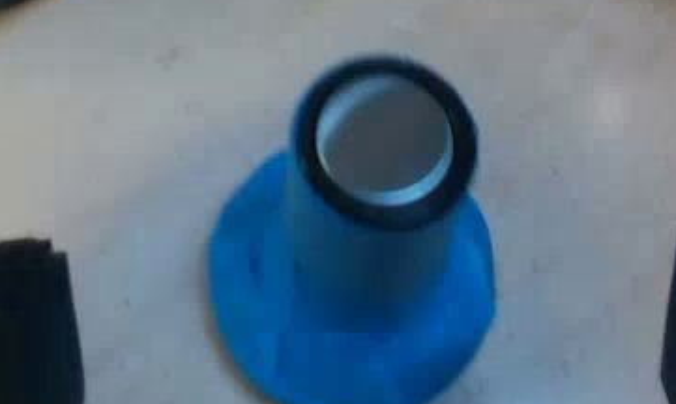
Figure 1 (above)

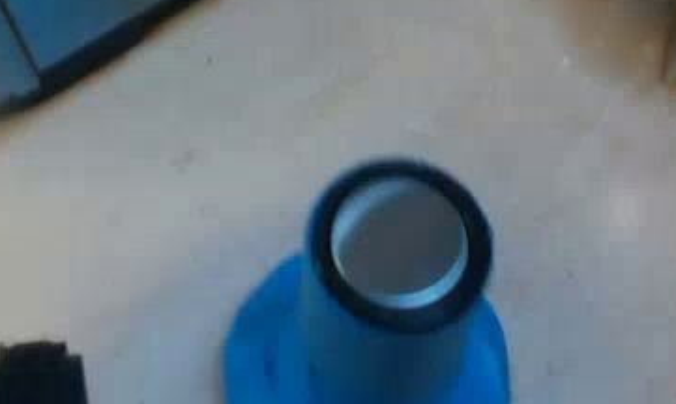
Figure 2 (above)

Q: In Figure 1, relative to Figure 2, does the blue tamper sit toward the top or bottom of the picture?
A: top
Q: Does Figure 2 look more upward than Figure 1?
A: yes
